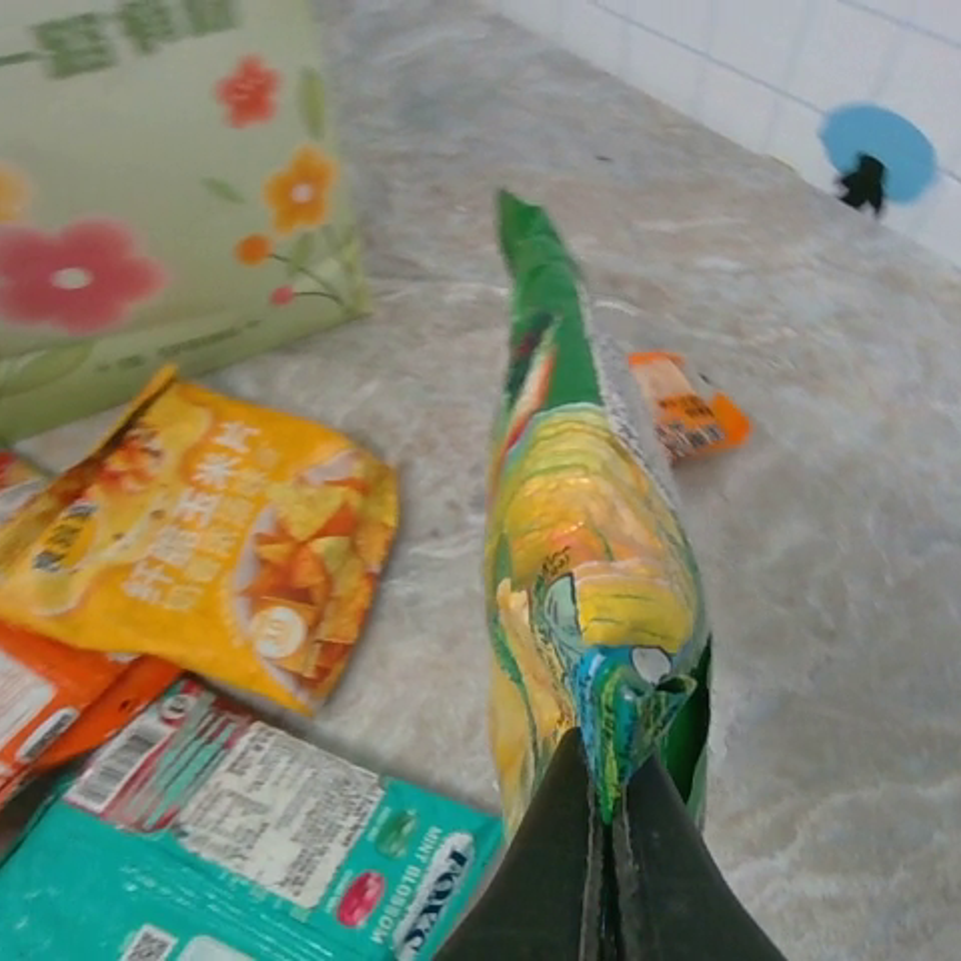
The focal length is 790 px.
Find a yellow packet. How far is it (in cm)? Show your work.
Position in the image: (217, 541)
Edges: (55, 482), (368, 599)
Size in the image = sqrt((368 - 55)**2 + (599 - 482)**2) = 334 px
True size ~ 13.4 cm
Depth = focal length * true size / size in the image = 790 * 13.4 / 334 = 31.7 cm
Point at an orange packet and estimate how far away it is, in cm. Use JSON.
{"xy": [697, 425], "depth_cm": 39.4}
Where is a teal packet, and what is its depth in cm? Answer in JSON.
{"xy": [213, 839], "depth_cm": 26.2}
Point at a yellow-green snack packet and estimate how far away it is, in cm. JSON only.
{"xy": [595, 605], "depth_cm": 8.6}
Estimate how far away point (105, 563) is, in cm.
30.8
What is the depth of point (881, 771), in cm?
31.9
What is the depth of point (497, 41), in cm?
65.2
